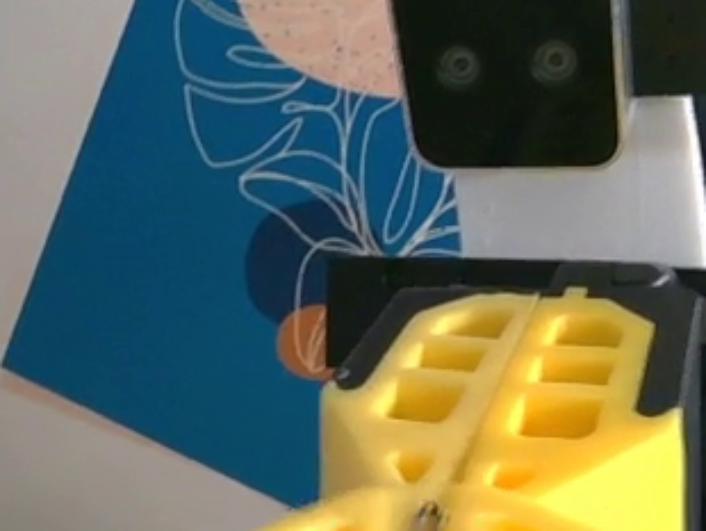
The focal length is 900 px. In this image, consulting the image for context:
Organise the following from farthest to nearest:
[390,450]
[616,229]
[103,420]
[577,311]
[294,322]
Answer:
1. [103,420]
2. [294,322]
3. [616,229]
4. [577,311]
5. [390,450]

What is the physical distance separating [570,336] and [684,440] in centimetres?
3.1

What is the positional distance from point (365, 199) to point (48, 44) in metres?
0.270

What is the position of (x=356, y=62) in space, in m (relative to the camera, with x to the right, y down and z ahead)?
(0.003, -0.149, 0.649)

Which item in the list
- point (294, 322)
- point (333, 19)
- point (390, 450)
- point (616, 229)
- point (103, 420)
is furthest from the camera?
point (103, 420)

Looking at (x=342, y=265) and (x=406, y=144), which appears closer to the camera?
(x=342, y=265)

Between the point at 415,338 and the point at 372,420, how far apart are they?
2.4 cm

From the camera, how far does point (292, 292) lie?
694 millimetres

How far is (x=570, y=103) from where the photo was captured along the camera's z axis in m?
0.165

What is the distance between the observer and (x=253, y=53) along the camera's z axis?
0.661m

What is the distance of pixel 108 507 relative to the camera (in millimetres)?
759

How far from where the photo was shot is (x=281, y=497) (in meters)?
0.730

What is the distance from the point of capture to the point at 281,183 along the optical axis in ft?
2.223

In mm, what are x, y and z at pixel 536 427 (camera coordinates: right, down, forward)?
(25, 21, 120)

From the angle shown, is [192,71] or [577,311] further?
[192,71]

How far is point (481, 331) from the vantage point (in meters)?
0.148

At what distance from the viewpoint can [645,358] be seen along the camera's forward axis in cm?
12.7

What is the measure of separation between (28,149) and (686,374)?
665mm

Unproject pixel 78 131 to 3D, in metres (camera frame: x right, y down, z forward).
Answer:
(-0.210, -0.104, 0.697)

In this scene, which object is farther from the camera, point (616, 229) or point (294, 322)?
point (294, 322)

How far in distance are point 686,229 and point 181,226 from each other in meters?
0.561

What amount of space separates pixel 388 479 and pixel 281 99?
57.7 cm

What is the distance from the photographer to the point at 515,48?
0.535 ft
